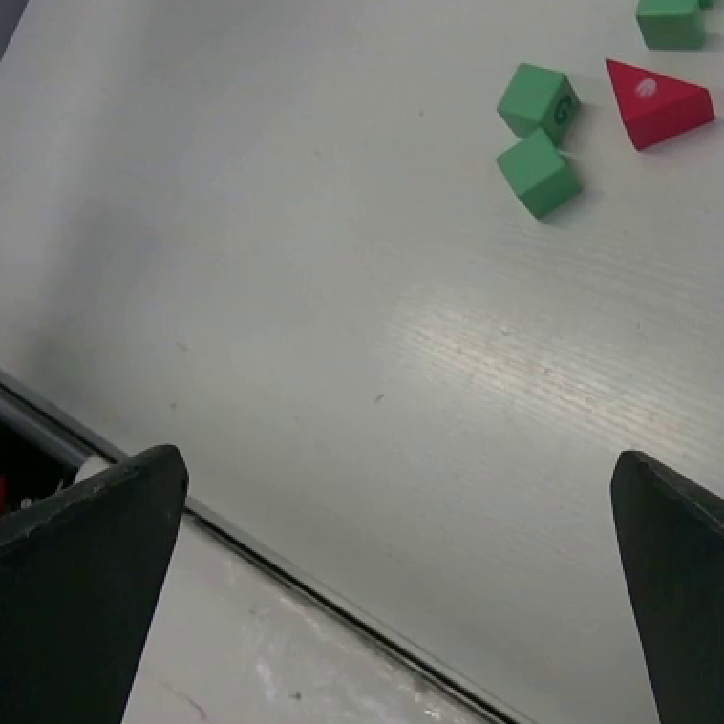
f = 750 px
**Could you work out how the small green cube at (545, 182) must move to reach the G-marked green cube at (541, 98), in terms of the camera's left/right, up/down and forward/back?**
Left: 0.1cm; up: 4.6cm; forward: 0.7cm

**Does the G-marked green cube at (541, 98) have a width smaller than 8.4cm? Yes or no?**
Yes

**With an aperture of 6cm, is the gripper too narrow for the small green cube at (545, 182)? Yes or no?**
No

